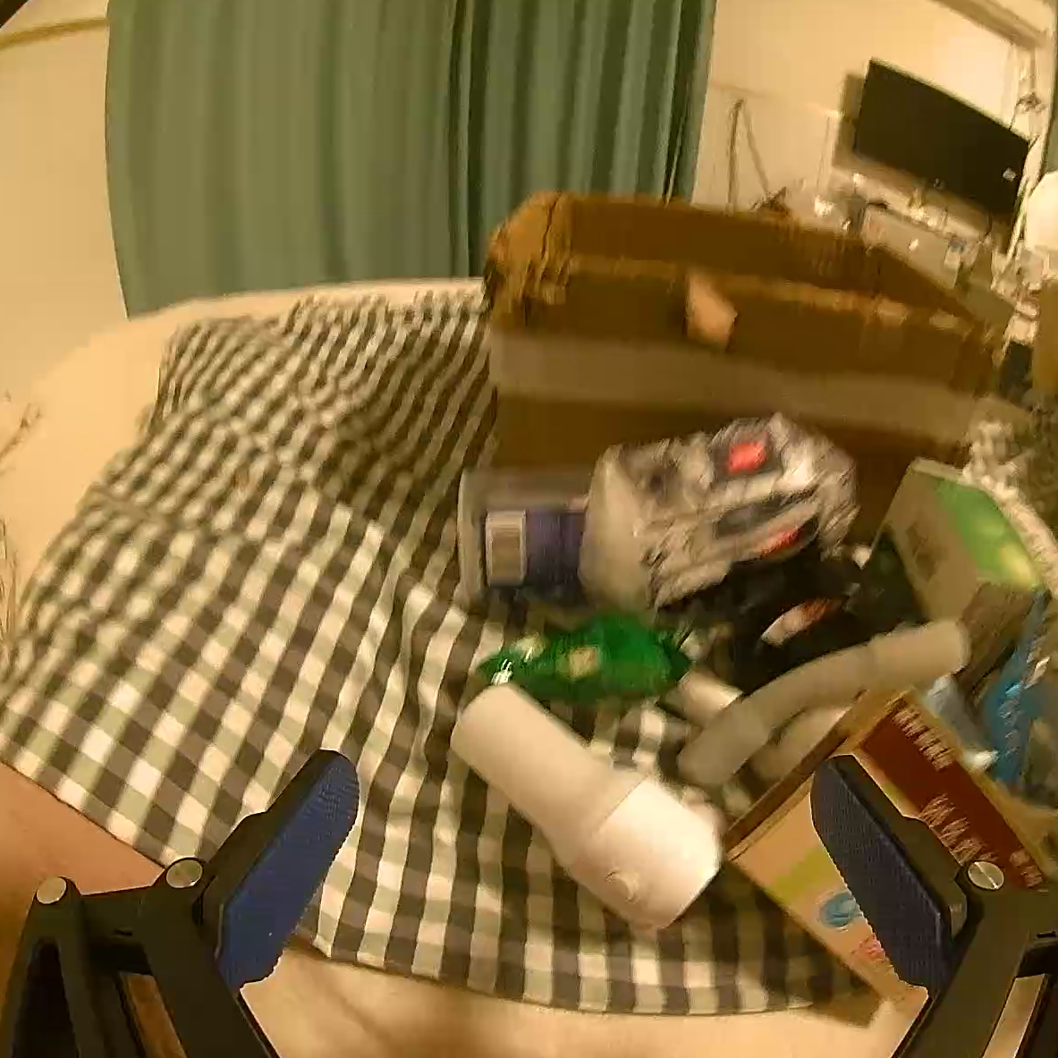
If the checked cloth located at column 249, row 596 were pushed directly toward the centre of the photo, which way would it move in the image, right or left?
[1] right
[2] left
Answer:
[1]
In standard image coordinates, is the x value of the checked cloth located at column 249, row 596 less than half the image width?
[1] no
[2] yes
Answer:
[2]
